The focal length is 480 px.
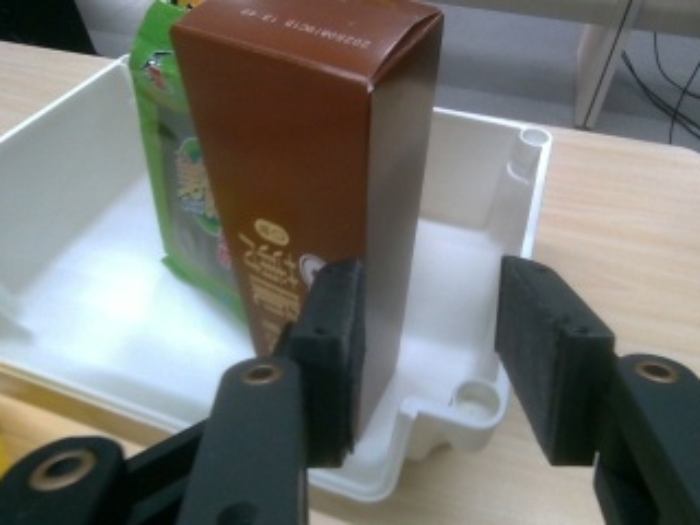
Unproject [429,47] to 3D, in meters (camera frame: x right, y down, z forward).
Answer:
(0.020, -0.055, 0.119)

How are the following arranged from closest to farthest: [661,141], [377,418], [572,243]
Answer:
[377,418] < [572,243] < [661,141]

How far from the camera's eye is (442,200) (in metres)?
0.323

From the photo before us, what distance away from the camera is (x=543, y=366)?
3.01 inches

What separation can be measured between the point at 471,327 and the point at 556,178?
0.543 ft

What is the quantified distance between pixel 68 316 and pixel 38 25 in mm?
1336

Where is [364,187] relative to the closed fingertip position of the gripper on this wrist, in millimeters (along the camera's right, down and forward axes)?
(-15, -25, 5)

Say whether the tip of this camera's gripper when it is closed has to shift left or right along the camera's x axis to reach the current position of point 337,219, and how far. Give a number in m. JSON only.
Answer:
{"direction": "left", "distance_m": 0.021}

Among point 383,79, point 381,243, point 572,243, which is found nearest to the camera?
point 383,79

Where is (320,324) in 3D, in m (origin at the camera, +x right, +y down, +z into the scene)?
(-0.005, 0.010, 0.078)

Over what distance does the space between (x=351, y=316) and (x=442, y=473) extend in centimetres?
17.5

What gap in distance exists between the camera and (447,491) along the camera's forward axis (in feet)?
0.719

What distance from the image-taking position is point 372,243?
136 mm

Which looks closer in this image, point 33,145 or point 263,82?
point 263,82

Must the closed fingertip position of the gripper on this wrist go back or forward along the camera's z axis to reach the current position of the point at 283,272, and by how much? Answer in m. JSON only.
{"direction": "forward", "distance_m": 0.046}

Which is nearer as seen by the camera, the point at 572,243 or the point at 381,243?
the point at 381,243

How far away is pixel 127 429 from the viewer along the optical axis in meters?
0.243

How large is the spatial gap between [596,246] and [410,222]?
0.215 meters

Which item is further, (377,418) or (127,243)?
(127,243)

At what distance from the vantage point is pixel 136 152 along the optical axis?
0.364 metres

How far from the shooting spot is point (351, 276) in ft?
0.312

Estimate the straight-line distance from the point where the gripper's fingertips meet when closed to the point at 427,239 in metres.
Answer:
0.218

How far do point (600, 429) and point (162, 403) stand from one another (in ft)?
0.762

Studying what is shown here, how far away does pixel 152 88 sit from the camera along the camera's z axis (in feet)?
0.774

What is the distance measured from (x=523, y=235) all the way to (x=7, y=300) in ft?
0.941

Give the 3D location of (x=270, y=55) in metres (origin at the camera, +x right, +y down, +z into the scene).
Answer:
(-0.017, -0.044, 0.103)

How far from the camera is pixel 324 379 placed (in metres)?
0.076
